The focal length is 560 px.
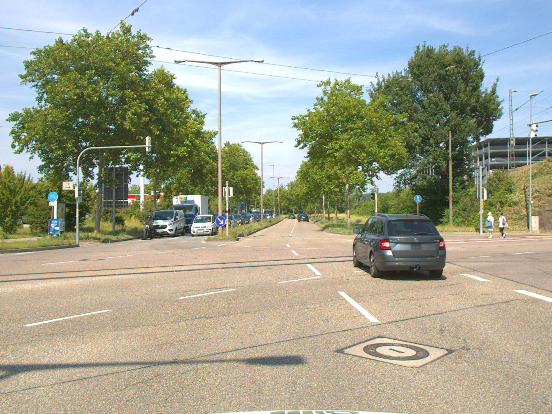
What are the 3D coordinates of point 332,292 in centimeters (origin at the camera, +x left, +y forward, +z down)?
(-108, 1057, 154)

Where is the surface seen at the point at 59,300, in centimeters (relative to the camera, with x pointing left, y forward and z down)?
(378, 981, 155)

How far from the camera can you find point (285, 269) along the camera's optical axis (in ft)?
49.2

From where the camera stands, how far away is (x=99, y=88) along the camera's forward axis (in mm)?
34494

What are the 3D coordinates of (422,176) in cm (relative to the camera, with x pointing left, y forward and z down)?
(-1392, 5274, -279)

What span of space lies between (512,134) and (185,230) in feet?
125

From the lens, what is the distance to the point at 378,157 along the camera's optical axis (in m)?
45.5

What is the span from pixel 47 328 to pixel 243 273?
6934mm

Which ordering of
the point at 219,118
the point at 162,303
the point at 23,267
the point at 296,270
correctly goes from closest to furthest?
the point at 162,303 < the point at 296,270 < the point at 23,267 < the point at 219,118

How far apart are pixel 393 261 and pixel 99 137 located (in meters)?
29.0

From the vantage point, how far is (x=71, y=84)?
3470cm

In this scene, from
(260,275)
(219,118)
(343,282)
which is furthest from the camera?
(219,118)

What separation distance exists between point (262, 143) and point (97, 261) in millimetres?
53211

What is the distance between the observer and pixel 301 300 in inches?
380

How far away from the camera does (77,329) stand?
7227 millimetres

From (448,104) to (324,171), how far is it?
18.2 metres

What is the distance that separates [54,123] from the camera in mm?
34320

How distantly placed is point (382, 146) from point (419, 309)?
43.5m

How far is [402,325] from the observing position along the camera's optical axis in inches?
291

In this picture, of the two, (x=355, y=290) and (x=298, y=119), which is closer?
(x=355, y=290)

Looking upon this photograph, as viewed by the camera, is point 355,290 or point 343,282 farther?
point 343,282

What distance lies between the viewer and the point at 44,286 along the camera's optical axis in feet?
38.7

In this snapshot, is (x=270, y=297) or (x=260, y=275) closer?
(x=270, y=297)
